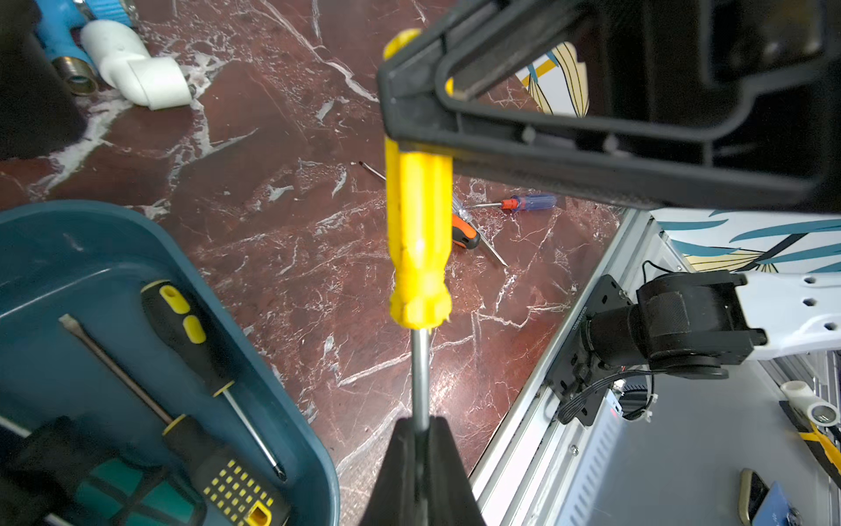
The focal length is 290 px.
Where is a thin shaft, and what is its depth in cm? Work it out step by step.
Location: (229, 397)
Edge pixels: (225, 389), (285, 480)
Size in the image = √((285 - 225)² + (480 - 389)²) = 109 px
Actual size ≈ 7.4 cm
Distance = focal length · actual size / size in the image = 290 · 7.4 / 109 = 19.7 cm
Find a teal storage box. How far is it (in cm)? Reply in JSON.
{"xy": [83, 254], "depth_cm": 18.8}
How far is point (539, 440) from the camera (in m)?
0.311
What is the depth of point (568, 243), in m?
0.434
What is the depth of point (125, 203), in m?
0.227
